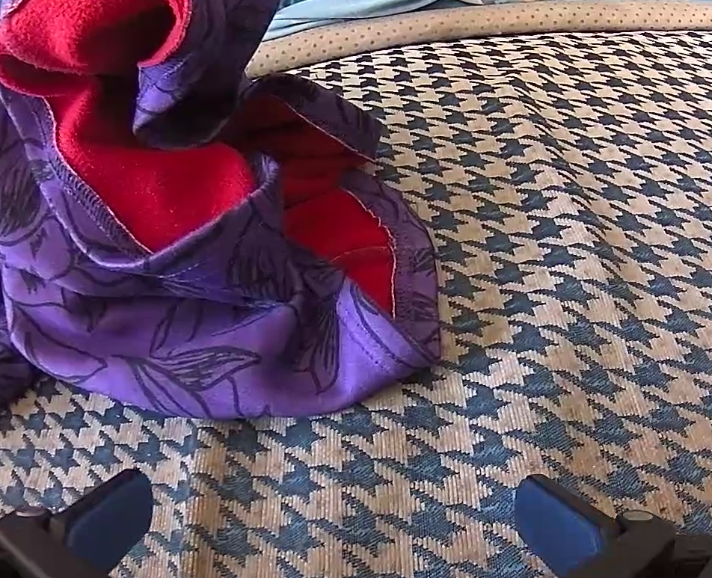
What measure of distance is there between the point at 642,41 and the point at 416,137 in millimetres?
244

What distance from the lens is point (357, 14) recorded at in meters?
0.432

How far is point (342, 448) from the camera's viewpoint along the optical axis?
20.8 centimetres

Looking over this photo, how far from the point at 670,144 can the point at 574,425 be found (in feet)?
0.688

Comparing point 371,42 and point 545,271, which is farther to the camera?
point 371,42

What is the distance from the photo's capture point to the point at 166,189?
22.5 centimetres

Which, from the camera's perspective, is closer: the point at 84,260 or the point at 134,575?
the point at 134,575

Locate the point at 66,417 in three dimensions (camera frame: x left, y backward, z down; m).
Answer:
(0.147, -0.251, 0.063)

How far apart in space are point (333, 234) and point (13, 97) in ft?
0.566

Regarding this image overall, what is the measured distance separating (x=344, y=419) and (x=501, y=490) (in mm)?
69

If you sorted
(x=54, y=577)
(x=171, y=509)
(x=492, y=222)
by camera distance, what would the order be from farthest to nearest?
(x=492, y=222), (x=171, y=509), (x=54, y=577)

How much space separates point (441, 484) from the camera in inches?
7.59

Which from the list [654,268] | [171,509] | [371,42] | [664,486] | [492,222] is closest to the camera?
[664,486]

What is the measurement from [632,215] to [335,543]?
21.9 cm

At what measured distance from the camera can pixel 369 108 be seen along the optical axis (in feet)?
1.204

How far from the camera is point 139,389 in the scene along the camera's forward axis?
0.712 ft

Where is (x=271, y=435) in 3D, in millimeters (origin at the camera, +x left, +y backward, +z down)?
(35, -222, 60)

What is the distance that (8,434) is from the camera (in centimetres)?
24.7

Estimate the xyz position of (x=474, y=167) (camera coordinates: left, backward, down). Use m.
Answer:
(-0.068, -0.311, -0.070)

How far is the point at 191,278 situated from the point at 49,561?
0.154 metres

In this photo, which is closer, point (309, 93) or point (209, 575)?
point (209, 575)

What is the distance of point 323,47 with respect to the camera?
0.435m

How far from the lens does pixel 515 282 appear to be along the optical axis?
251 mm
